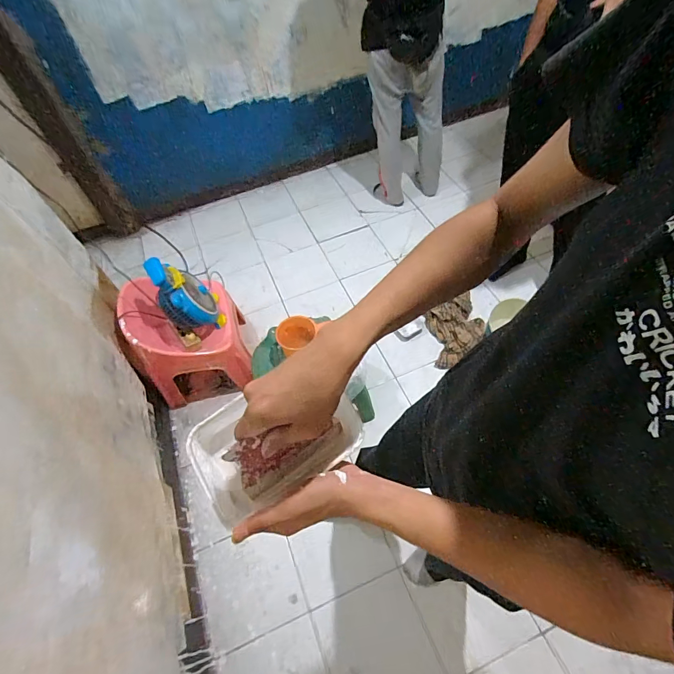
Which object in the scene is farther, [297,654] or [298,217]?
[298,217]

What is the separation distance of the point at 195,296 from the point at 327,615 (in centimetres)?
106.0

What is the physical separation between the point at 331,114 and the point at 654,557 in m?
2.07

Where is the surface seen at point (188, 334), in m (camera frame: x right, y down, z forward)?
(-0.518, -0.008, 1.339)

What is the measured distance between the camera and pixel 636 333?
22.6 centimetres

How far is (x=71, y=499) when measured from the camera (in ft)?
2.63

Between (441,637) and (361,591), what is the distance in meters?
0.25

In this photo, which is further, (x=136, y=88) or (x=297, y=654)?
(x=136, y=88)

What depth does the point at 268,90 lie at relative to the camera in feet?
6.12

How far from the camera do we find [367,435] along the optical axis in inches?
58.02

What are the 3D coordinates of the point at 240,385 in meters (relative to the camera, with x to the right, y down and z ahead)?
(-0.386, 0.192, 1.530)

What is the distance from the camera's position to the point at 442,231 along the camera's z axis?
1.337 feet

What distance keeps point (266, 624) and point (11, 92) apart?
6.316ft

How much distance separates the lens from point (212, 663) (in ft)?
3.45

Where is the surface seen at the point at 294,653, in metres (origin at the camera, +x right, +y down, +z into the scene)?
(-0.119, 0.889, 1.080)

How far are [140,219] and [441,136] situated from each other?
1.76 meters

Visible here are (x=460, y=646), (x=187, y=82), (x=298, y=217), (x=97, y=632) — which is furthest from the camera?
(x=298, y=217)

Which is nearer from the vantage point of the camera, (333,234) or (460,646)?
(460,646)

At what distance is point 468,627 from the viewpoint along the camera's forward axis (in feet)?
3.39

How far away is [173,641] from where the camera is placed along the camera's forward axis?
955 millimetres

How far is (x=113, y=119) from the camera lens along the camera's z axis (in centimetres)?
164.1

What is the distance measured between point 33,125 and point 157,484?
1.43 m

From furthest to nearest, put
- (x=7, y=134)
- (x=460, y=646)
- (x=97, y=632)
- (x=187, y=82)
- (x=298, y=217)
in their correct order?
(x=298, y=217) > (x=187, y=82) > (x=7, y=134) > (x=460, y=646) > (x=97, y=632)
